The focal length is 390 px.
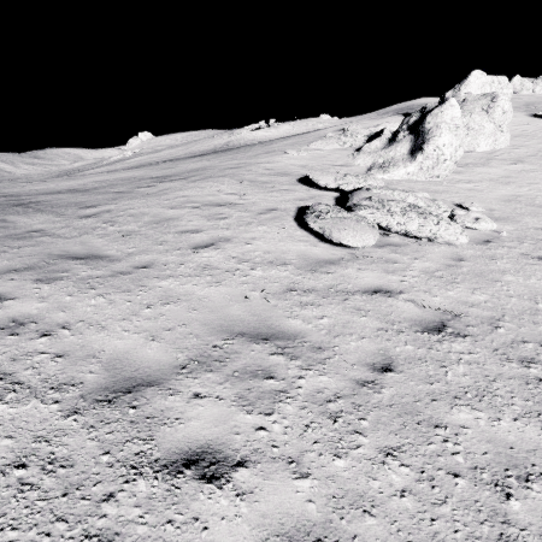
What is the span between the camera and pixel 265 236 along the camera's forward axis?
800 cm

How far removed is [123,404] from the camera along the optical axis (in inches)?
142

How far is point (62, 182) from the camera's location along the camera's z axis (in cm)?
1708

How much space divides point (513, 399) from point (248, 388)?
2.66 m

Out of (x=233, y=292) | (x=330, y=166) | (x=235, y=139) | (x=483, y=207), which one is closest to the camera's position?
(x=233, y=292)

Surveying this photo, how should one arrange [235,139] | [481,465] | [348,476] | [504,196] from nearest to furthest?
[348,476] → [481,465] → [504,196] → [235,139]

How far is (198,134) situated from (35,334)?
66.8 meters

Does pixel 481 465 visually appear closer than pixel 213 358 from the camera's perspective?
Yes

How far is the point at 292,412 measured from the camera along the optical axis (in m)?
3.75

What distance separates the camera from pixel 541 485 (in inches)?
131

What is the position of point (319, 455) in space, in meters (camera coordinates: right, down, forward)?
(0.38, 1.51, 3.34)

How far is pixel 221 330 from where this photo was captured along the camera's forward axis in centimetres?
488

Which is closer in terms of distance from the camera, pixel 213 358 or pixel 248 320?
pixel 213 358

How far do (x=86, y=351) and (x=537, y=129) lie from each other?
67.8 ft

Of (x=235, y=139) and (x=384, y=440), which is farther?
(x=235, y=139)

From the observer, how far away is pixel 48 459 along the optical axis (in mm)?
2986

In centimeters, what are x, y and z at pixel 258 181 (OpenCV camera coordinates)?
(-46, -294, 1237)

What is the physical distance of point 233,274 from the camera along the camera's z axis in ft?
21.2

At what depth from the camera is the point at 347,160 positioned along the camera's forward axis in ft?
49.1

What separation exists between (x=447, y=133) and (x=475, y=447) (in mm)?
11412

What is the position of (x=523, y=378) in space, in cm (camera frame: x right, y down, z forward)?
(270, 115, 460)

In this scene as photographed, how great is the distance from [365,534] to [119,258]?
5.75m

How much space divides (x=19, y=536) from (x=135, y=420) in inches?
44.5
